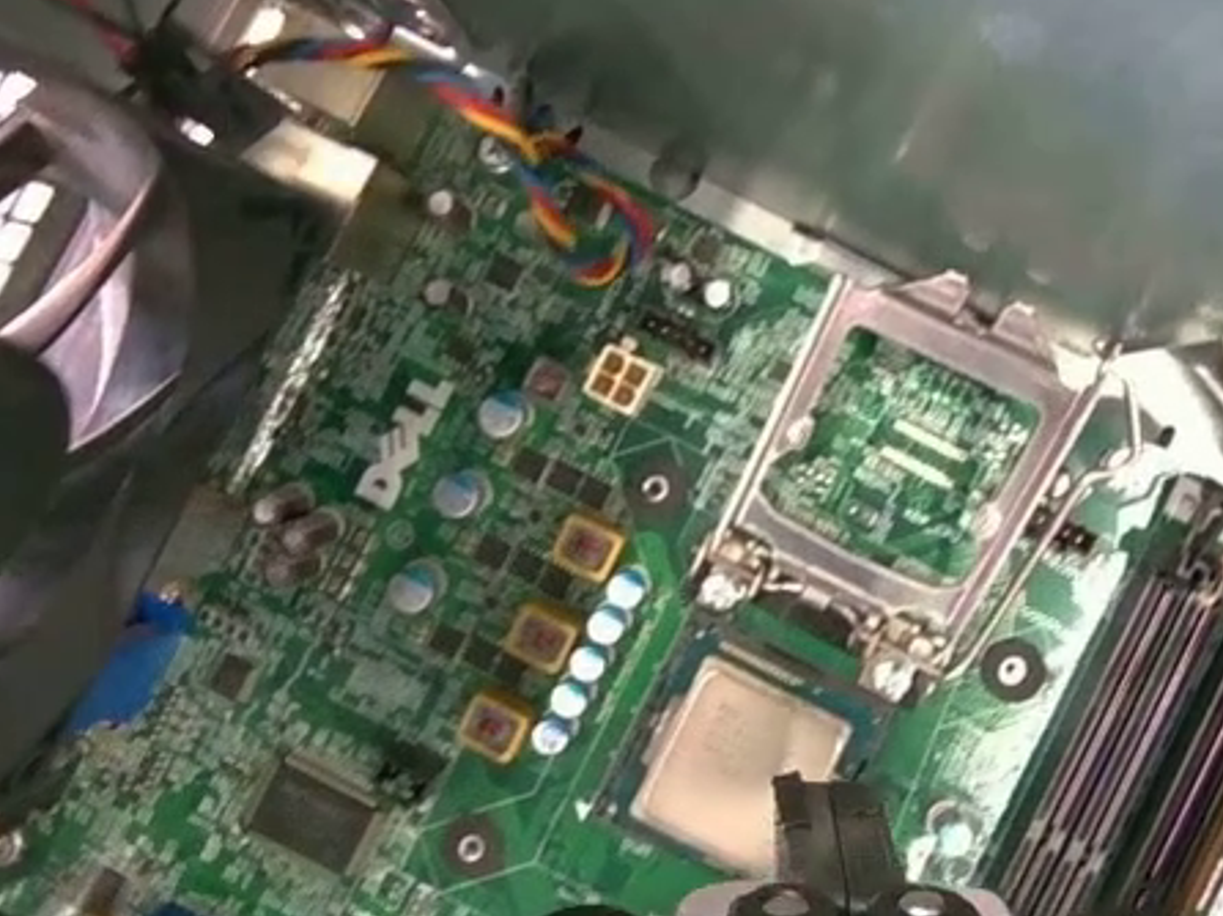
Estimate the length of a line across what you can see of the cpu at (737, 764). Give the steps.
True size ≈ 3.3 cm
Endpoints: (691, 848), (781, 688)
Size in the image = √((781 − 691)² + (848 − 688)²) = 184 px
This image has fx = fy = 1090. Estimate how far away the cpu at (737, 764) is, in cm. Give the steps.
Distance from the camera = focal length × true size ÷ size in the image = 1090 × 3.3 ÷ 184 = 19.5 cm
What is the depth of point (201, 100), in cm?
11.5
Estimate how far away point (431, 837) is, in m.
0.201
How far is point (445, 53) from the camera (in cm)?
21.5
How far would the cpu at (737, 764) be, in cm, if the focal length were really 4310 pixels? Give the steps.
Distance from the camera = focal length × true size ÷ size in the image = 4310 × 3.3 ÷ 184 = 77.3 cm
